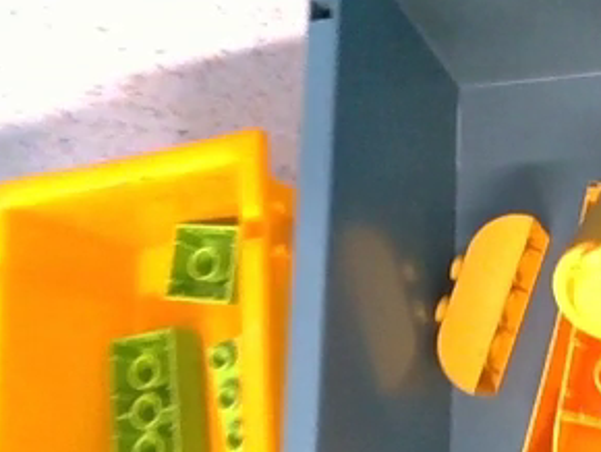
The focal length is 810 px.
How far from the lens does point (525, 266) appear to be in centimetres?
28.4

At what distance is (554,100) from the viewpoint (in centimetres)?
30.8

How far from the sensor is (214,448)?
0.339 metres

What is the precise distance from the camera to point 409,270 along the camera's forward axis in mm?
266

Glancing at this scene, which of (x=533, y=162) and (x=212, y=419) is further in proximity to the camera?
(x=212, y=419)

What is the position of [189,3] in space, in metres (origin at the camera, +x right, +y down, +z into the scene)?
(-0.052, -0.108, 0.409)

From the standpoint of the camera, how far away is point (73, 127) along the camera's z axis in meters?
0.424

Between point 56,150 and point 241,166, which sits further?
point 56,150

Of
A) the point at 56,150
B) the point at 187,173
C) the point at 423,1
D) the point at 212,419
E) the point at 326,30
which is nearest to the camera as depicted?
the point at 326,30

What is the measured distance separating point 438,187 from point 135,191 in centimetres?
11.1

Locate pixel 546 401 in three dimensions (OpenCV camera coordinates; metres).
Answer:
(0.081, 0.058, 0.258)

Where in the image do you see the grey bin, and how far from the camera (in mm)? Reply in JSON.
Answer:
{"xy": [369, 173], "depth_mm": 240}

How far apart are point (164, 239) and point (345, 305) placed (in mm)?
163

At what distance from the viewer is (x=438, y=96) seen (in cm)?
30.3

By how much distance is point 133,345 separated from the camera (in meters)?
0.352

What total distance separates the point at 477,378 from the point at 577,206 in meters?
0.079

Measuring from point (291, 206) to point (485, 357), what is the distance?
85 millimetres

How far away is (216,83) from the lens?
1.279 ft
